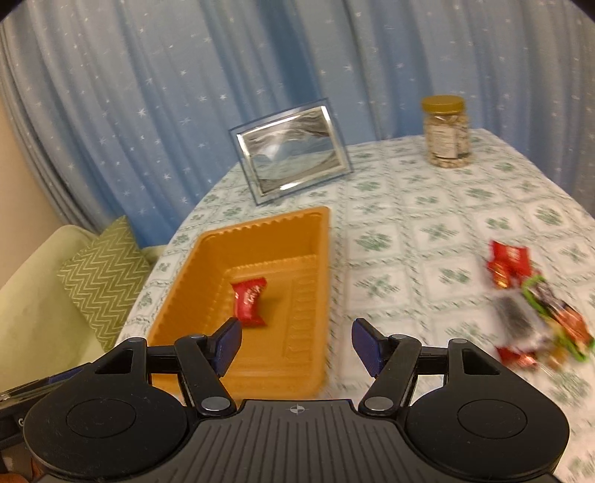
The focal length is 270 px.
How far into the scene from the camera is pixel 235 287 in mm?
345

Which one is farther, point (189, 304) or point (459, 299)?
point (189, 304)

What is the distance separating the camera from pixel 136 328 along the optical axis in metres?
0.40

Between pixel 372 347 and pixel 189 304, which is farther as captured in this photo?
pixel 189 304

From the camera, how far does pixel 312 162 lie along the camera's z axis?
1.796ft

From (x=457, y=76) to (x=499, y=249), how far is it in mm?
592

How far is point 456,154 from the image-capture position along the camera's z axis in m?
0.46

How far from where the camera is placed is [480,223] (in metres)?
0.34

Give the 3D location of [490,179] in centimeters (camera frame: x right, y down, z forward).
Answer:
(35.7, -14.4, 40.8)

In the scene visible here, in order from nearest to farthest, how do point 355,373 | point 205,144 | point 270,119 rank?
1. point 355,373
2. point 270,119
3. point 205,144

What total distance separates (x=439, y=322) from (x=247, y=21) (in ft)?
2.68

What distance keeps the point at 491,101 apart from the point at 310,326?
0.87 meters

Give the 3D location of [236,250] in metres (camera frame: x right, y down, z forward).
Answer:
(-0.094, -0.011, 0.427)

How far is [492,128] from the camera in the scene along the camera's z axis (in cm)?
65.8

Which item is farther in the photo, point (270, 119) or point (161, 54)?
point (161, 54)

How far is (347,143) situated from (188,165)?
1.789 feet

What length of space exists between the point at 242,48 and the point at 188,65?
174 mm

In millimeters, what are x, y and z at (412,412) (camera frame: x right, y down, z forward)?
(26, 35, 51)

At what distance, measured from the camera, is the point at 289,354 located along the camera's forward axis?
0.953 feet

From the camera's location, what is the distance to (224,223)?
0.56 metres

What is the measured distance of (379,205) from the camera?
450 mm

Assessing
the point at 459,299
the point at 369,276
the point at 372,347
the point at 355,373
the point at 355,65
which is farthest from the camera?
the point at 355,65

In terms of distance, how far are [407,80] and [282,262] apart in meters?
0.65
